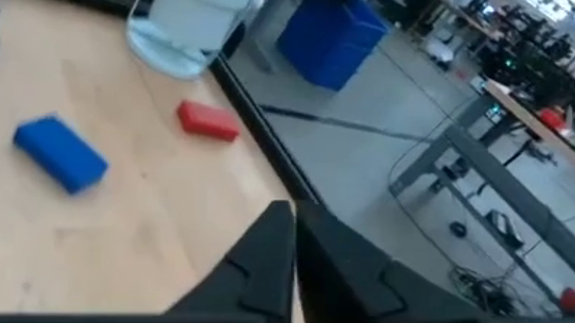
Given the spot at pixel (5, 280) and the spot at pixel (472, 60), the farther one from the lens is the spot at pixel (472, 60).
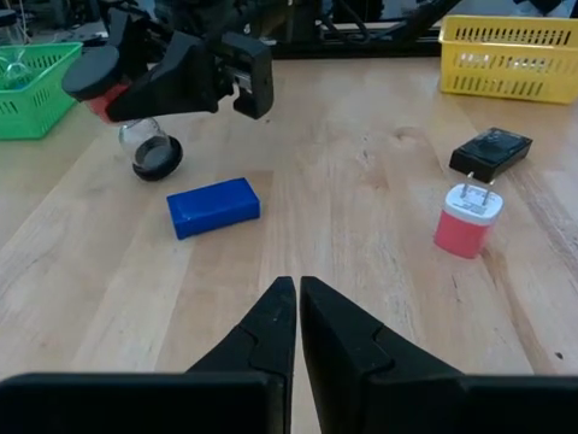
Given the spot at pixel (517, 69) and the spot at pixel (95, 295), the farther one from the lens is the spot at pixel (517, 69).
